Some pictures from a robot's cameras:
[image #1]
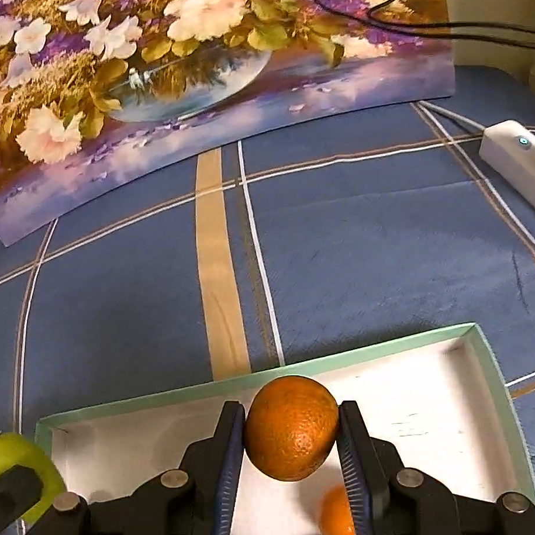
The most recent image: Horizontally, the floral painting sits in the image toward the left.
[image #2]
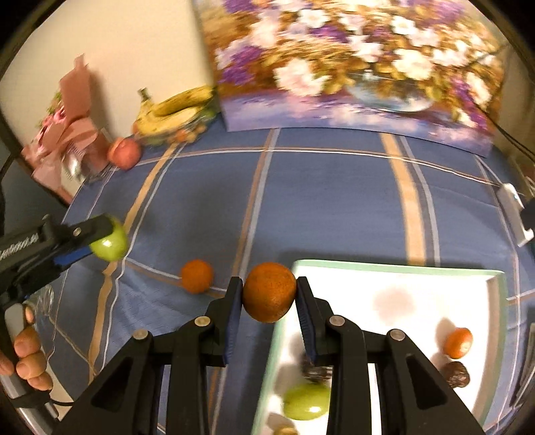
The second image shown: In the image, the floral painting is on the right.
